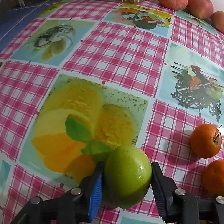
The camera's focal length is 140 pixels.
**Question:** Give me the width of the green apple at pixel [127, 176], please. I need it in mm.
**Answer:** About 35 millimeters across.

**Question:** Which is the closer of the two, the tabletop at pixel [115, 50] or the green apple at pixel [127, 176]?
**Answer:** The nearer one is the green apple.

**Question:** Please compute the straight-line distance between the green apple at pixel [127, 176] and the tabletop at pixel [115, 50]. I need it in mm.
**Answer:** About 158 millimeters.

